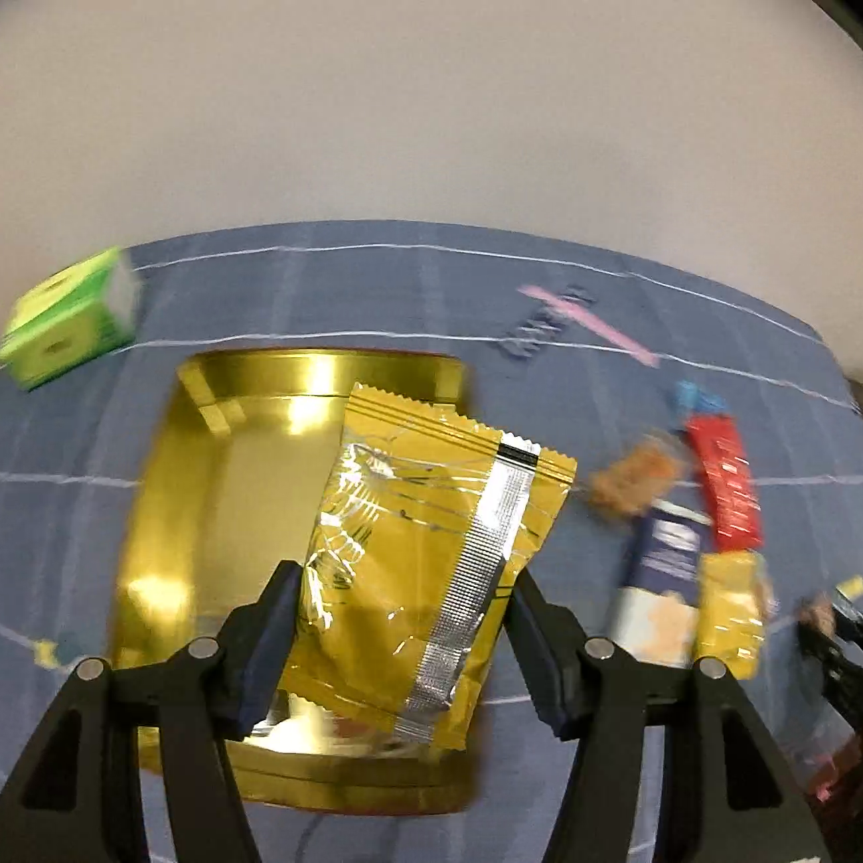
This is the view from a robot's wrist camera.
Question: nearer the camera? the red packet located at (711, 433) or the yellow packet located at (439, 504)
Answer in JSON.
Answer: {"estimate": "yellow packet"}

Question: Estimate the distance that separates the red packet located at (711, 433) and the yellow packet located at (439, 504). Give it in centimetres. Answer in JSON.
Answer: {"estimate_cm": 26.4}

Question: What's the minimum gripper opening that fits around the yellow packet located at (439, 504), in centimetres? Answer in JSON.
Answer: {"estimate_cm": 5.7}

